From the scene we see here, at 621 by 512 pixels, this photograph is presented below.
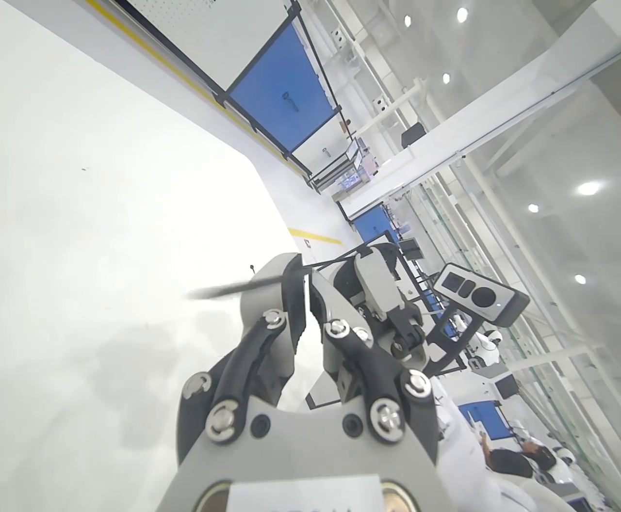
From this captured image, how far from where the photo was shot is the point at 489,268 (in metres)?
3.633

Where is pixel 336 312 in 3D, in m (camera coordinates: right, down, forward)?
(0.014, 0.023, 0.098)

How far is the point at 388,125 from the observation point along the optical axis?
13.156 feet

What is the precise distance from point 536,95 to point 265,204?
128.80 inches

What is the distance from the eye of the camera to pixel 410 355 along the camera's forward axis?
0.578 feet

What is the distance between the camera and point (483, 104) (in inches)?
95.64

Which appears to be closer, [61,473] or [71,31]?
[61,473]

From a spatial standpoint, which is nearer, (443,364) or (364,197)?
(443,364)

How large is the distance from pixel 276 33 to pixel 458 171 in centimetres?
321.2

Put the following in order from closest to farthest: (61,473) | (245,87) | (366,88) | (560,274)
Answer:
(61,473), (245,87), (560,274), (366,88)

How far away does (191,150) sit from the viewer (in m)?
0.388

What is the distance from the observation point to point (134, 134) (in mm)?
296

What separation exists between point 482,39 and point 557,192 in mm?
2198

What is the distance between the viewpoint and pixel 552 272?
10.080ft

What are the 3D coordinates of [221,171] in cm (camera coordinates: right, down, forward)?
(-17.4, -18.9, 44.6)

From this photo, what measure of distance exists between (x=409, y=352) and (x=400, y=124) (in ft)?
15.962

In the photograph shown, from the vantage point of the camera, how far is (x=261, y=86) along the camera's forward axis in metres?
1.964

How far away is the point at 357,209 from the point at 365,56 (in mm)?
3244

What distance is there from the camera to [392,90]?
4.033 meters

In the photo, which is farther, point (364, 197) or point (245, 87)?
point (364, 197)

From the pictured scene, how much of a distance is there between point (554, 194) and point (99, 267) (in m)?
4.245

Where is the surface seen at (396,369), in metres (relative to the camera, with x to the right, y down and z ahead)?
(0.031, 0.036, 0.075)

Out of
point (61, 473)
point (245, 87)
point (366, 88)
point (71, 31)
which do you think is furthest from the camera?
point (366, 88)
